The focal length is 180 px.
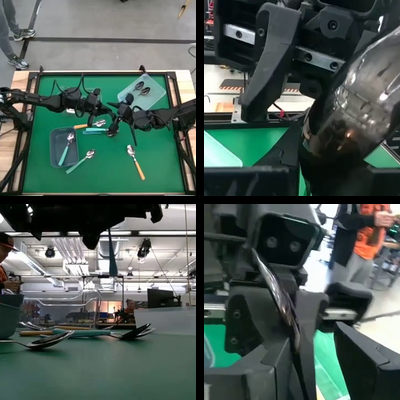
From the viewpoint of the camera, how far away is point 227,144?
449mm

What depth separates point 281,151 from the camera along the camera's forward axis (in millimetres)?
68

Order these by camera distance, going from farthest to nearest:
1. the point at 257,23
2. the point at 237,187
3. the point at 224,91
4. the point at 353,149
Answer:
1. the point at 224,91
2. the point at 257,23
3. the point at 353,149
4. the point at 237,187

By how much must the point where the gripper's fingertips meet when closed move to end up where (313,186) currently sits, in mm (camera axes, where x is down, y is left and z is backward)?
(18, -5, 35)

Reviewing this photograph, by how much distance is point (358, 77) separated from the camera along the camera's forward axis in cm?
6.6

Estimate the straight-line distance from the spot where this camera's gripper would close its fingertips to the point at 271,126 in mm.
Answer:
454

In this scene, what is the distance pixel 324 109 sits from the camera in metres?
0.07

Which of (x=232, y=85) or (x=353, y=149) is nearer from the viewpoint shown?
(x=353, y=149)

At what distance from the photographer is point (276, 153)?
0.07 m

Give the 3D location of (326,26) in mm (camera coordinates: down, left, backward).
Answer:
(-50, -17, -125)

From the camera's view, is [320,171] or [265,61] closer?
[320,171]

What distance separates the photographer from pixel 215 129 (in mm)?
501

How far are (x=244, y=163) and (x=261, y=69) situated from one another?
1.228 ft

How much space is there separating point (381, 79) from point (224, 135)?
0.50 m

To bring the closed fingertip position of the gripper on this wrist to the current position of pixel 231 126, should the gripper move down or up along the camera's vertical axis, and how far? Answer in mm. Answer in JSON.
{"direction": "down", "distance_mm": 66}

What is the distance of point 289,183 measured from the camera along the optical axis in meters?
0.04

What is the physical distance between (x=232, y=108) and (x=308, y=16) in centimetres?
55.0

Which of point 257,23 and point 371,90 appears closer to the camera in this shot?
point 371,90

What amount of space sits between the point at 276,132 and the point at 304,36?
17.07 inches

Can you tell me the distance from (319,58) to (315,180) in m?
0.09

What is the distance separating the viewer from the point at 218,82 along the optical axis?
9.973 ft

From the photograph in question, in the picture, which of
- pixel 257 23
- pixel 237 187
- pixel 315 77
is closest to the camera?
pixel 237 187

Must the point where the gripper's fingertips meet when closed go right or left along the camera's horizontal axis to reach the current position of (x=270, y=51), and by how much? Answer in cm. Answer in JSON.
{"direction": "left", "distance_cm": 1.8}

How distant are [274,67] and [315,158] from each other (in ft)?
0.16

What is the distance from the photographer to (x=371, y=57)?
0.214 ft

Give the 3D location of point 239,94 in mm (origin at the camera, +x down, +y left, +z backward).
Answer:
(-54, 942, -2585)

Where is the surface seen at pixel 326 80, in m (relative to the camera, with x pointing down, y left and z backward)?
(-0.014, -0.019, -0.138)
